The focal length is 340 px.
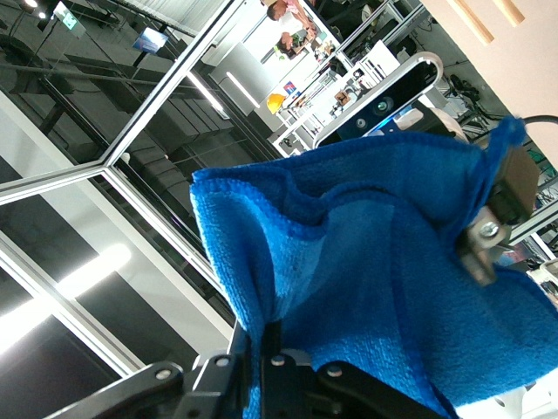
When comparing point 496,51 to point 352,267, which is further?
point 496,51

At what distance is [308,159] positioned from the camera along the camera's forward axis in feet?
0.47

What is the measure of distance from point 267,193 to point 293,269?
3.1 cm

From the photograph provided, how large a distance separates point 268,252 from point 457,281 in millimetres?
92

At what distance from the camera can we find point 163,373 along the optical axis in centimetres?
10.8

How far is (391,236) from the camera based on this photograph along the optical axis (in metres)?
0.15

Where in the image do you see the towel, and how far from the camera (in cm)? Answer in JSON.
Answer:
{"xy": [375, 262], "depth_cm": 15.2}

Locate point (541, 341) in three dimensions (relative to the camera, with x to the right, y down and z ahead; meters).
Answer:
(0.120, 0.060, 0.155)

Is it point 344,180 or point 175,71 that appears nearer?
point 344,180

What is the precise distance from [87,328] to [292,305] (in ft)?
2.92

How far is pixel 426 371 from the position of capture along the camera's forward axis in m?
0.15

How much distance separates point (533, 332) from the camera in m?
0.16

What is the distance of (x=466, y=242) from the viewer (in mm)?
157

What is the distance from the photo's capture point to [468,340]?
5.99 inches

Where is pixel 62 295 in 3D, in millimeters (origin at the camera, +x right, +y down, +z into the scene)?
(-552, 213, 843)

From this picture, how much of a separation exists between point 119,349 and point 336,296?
0.91 m

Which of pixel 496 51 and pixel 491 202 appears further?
pixel 496 51

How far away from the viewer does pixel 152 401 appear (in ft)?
0.33
